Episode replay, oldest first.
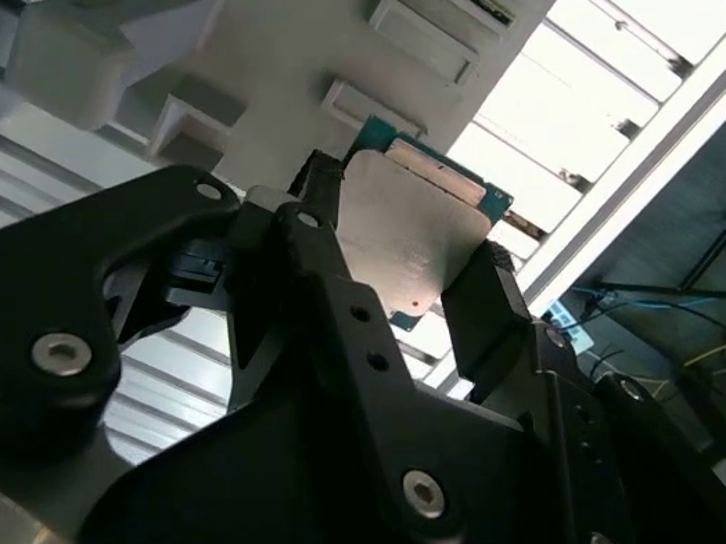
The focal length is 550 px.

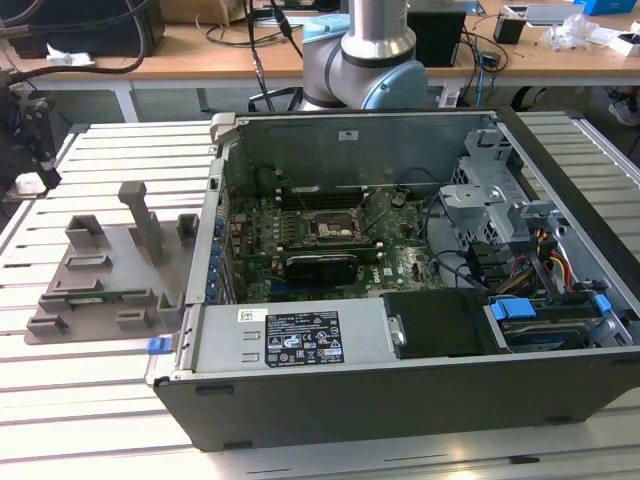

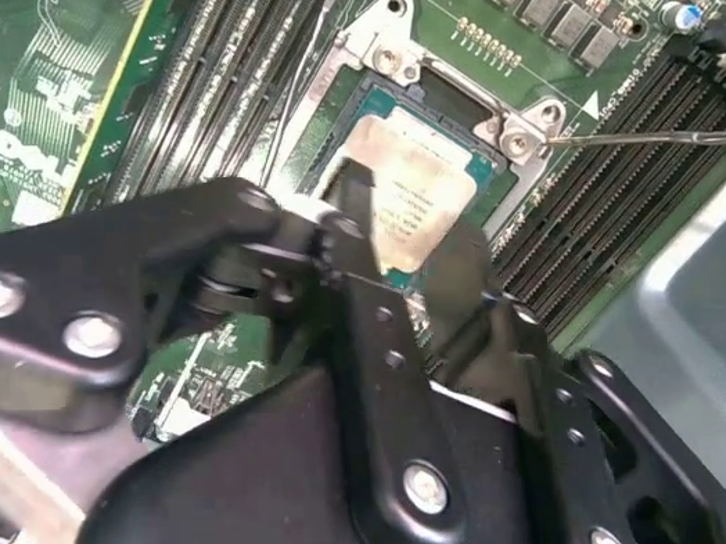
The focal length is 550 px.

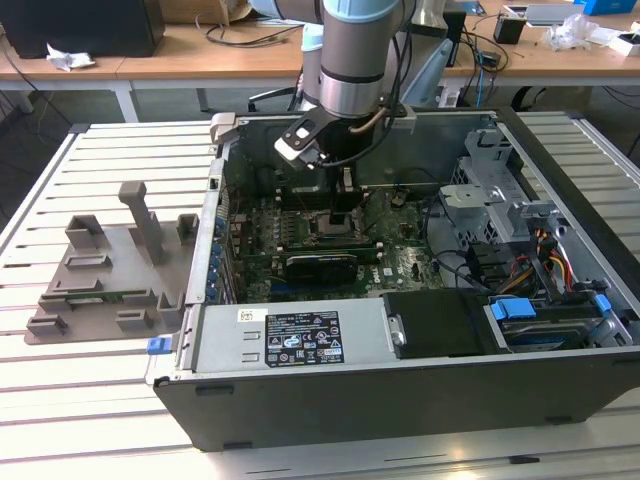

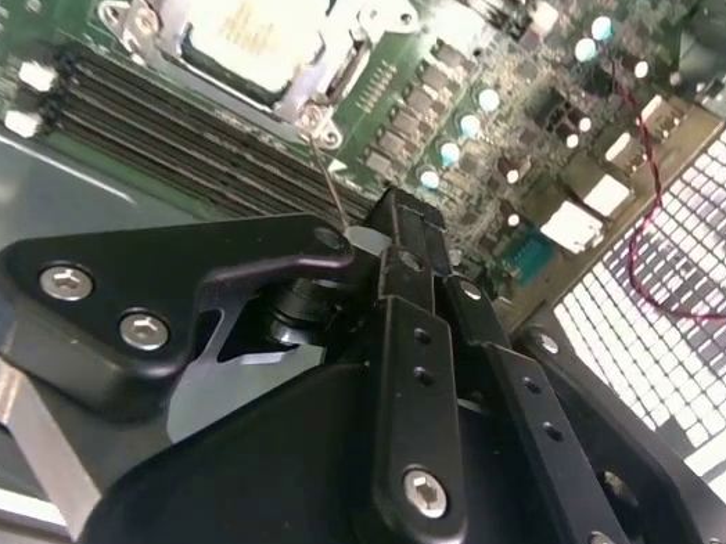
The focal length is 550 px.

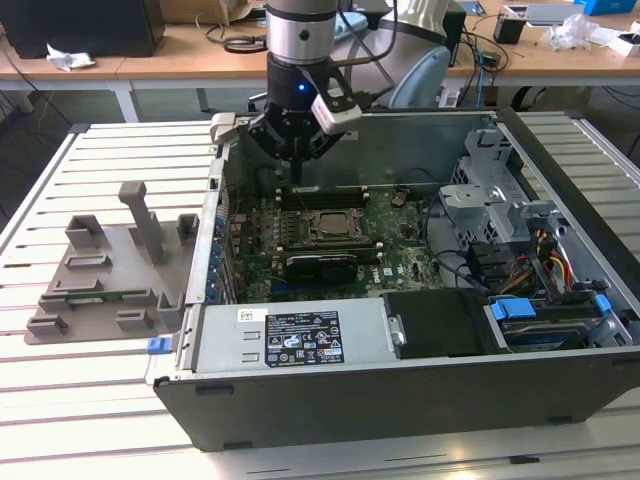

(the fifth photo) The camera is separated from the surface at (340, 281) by 0.114m.
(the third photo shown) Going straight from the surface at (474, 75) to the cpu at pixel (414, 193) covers 0.039m.
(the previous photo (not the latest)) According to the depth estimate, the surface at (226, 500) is 0.061m from the camera.
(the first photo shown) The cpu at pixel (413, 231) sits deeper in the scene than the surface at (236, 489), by 0.085m.
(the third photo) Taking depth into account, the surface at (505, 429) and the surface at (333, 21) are 0.119m apart.
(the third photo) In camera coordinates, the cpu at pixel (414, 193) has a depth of 0.170m.
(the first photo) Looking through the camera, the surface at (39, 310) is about 0.068m away.
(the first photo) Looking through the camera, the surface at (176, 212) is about 0.097m away.
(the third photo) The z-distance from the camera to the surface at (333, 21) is 0.152m.
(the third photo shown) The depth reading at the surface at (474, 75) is 0.160m.
